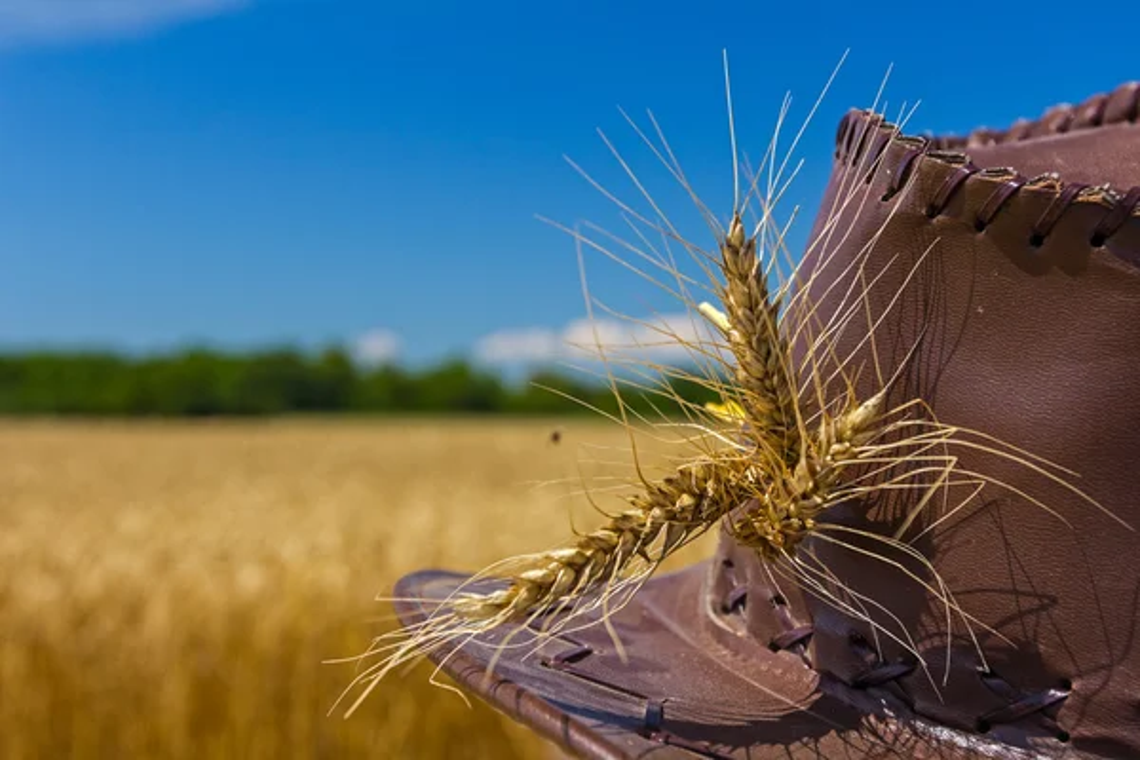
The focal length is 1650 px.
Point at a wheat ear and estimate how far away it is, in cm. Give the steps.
Pixel: (620, 542)
Edge pixels: (468, 618), (749, 470)
Size in the image = √((749 − 468)² + (618 − 470)²) = 318 px
Actual size ≈ 7.3 cm
Depth = focal length × actual size ÷ size in the image = 1650 × 7.3 ÷ 318 = 37.9 cm
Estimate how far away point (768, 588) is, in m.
0.416
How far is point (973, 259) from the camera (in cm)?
37.7
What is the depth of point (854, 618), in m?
0.390
